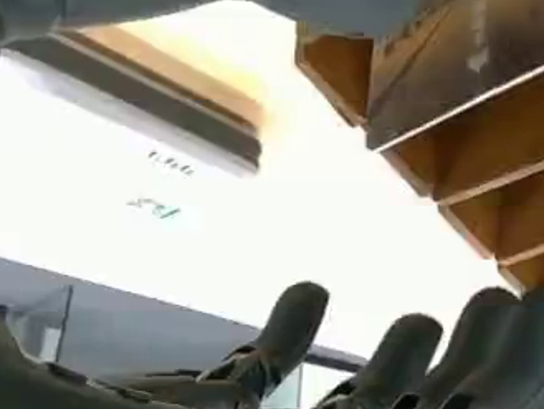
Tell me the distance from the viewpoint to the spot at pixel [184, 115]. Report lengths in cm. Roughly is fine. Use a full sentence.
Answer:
In this image, the depth of the spot at pixel [184, 115] is roughly 33 cm.
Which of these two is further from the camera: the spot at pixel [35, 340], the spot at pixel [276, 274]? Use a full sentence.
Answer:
Of the spot at pixel [35, 340] and the spot at pixel [276, 274], the more distant from the viewpoint is the spot at pixel [35, 340].
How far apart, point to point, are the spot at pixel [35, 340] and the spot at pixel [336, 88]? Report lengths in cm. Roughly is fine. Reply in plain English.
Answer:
Straight-line distance, the spot at pixel [35, 340] to the spot at pixel [336, 88]: 289 cm.
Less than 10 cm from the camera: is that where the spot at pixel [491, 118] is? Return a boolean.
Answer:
False
